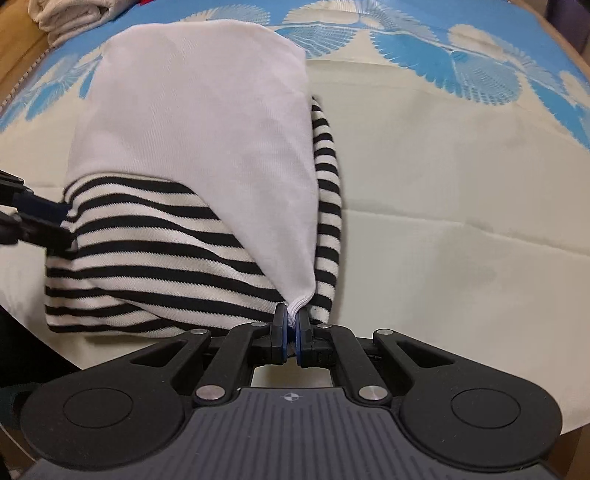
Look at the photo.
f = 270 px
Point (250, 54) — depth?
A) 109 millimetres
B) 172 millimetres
B

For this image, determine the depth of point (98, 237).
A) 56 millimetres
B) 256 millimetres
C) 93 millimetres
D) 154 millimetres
D

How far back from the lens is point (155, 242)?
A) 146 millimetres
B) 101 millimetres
A

